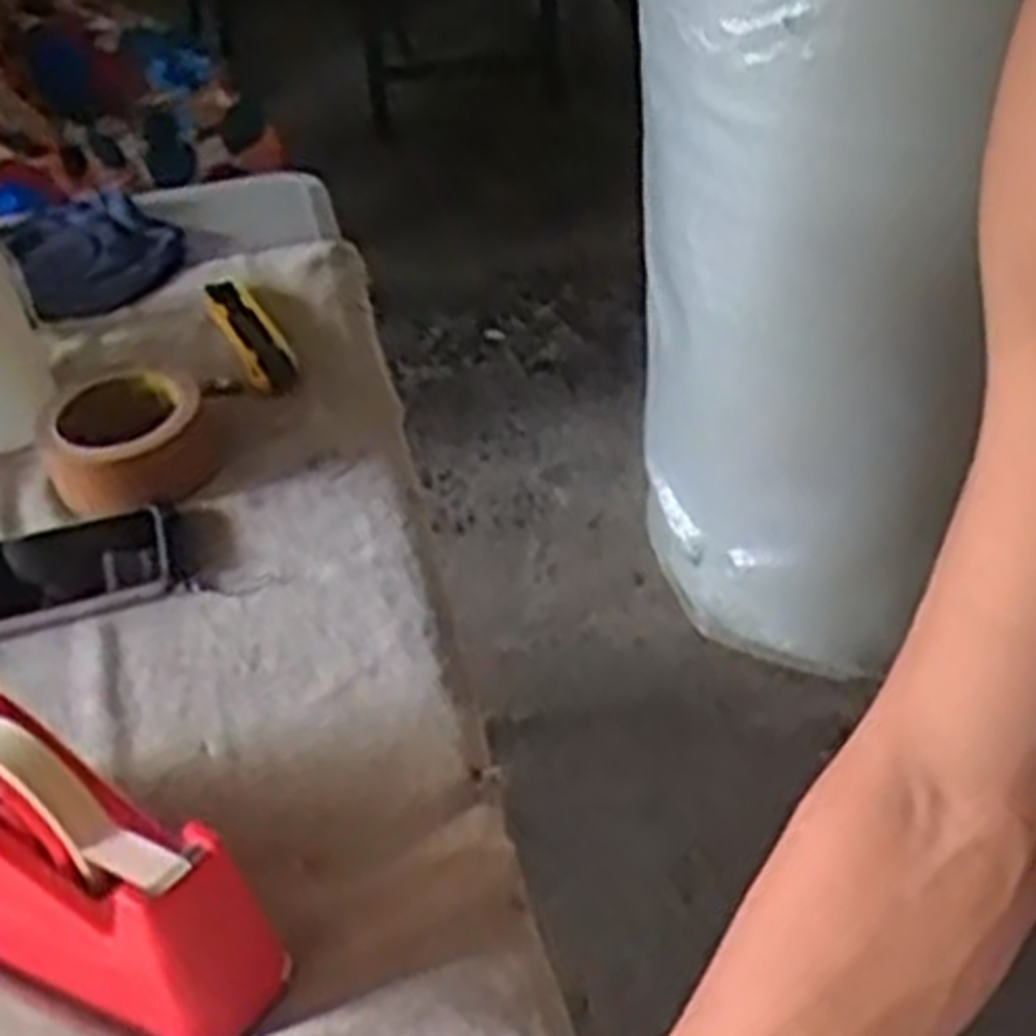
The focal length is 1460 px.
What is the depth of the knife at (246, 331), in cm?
106.1
